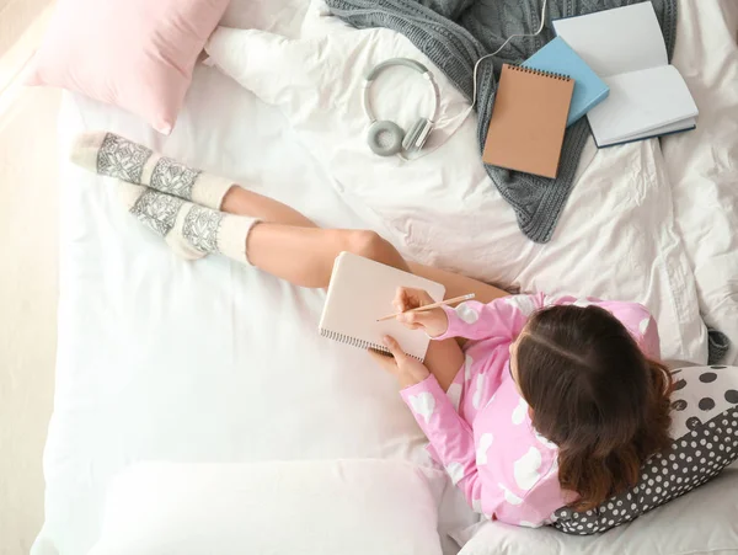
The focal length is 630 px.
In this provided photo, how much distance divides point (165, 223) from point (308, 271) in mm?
294

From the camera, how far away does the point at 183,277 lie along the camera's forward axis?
3.75 ft

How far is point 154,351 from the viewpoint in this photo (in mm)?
1075

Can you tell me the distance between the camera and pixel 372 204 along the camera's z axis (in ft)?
3.84

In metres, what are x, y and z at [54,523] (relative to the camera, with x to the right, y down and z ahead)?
(-0.51, 0.40, 1.02)

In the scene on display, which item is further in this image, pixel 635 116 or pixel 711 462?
pixel 635 116

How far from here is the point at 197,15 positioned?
48.1 inches

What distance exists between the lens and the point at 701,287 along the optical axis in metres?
1.05

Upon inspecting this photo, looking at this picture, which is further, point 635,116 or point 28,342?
point 28,342

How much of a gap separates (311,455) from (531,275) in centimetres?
49

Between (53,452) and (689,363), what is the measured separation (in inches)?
41.8

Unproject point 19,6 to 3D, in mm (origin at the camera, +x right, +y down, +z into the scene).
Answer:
(-907, -702, 1627)

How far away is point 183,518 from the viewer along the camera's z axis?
87cm

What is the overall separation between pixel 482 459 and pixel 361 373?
248 mm

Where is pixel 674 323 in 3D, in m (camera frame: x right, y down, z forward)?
(0.50, 0.08, 1.03)

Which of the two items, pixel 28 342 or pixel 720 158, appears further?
pixel 28 342

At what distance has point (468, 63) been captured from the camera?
1.15m

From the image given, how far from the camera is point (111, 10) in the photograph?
1192 millimetres

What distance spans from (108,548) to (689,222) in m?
1.04

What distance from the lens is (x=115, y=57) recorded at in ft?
3.89

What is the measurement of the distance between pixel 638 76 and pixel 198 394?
96 centimetres

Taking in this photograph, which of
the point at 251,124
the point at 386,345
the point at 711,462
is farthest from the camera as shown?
the point at 251,124

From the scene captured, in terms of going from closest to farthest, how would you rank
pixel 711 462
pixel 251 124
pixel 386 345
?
pixel 711 462
pixel 386 345
pixel 251 124
